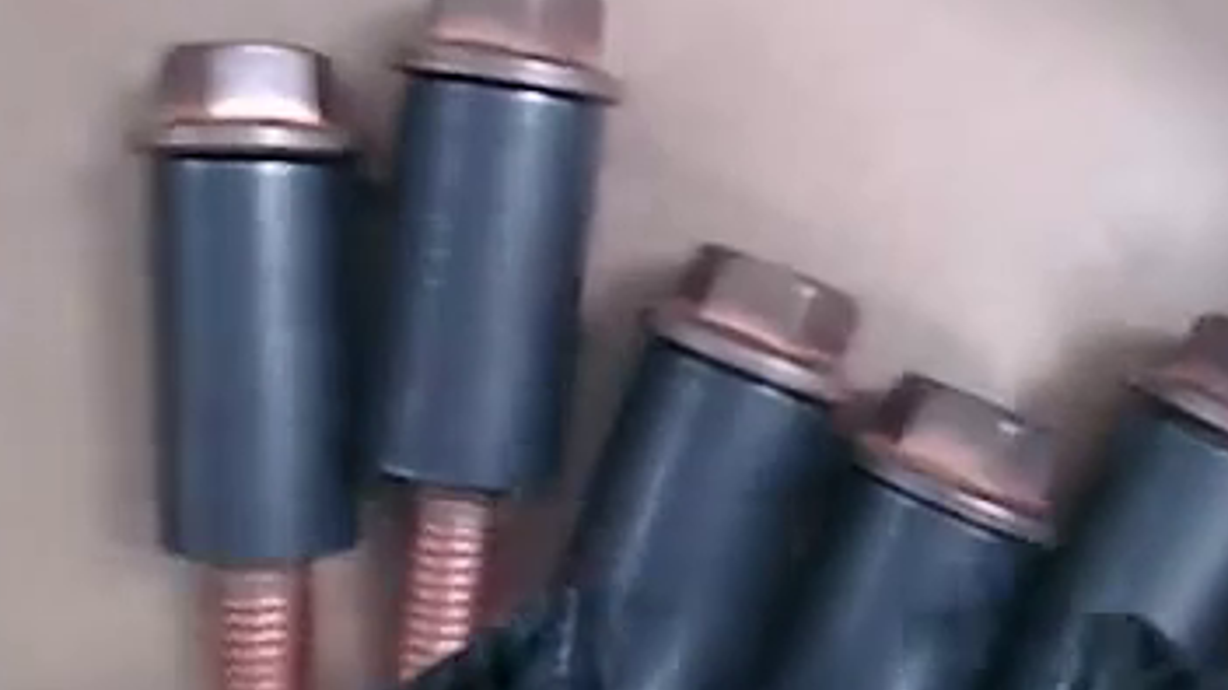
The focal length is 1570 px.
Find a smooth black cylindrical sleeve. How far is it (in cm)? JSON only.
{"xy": [246, 232], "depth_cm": 15.1}
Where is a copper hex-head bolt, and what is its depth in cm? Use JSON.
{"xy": [246, 145], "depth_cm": 15.1}
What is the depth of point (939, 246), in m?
0.167
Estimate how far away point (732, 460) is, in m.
0.154
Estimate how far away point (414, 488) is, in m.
0.161
